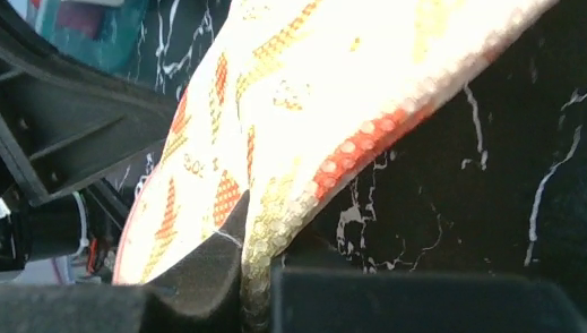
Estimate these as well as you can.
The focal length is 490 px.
depth of pixel (x=447, y=224): 207 mm
direct distance pixel (x=301, y=128)–pixel (x=144, y=52): 319 mm
pixel (x=327, y=65) distance from lens: 120 mm
nearer of pixel (x=144, y=52) and pixel (x=229, y=42): pixel (x=229, y=42)
pixel (x=134, y=118) depth estimate: 249 mm
Euclidean pixel (x=447, y=224)–pixel (x=229, y=42): 117 mm
farther one between pixel (x=301, y=128) and pixel (x=481, y=156): pixel (x=481, y=156)
